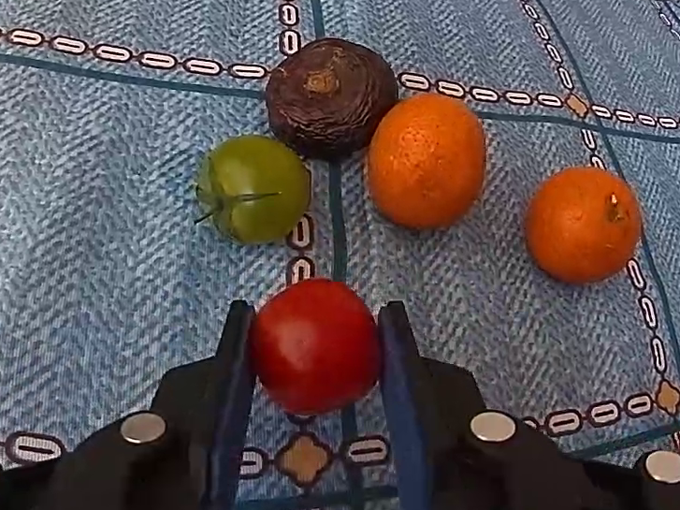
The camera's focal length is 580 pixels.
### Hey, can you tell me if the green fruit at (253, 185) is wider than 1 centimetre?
Yes.

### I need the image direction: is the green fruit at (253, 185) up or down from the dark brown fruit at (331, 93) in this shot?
down

